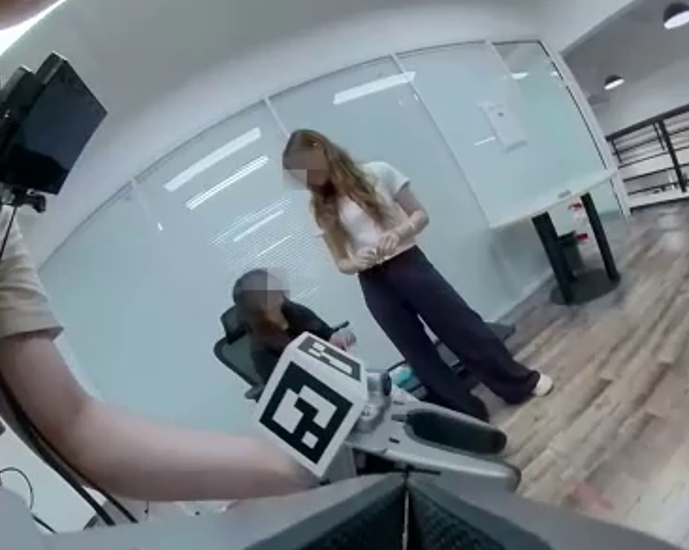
Distance of the surface at (343, 422) from the lens? Answer in m.
It's about 0.17 m away.
Distance of the surface at (369, 349) from the lens? Answer in m.
It's about 2.12 m away.
Distance of the surface at (497, 411) from the lens? Answer in m.
It's about 1.21 m away.
Distance of the surface at (226, 247) from the lens? Answer in m.
It's about 2.07 m away.
